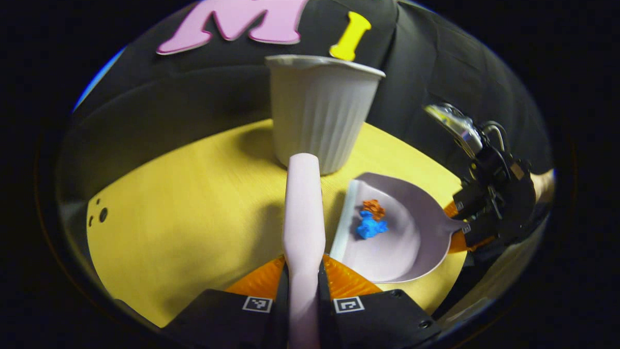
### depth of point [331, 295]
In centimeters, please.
I'd say 6.9 cm.

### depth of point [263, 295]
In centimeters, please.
I'd say 6.7 cm.

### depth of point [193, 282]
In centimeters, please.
I'd say 14.0 cm.

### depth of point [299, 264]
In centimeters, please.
I'd say 9.3 cm.

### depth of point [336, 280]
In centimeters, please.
I'd say 8.6 cm.

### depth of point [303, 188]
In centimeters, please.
I'd say 14.0 cm.

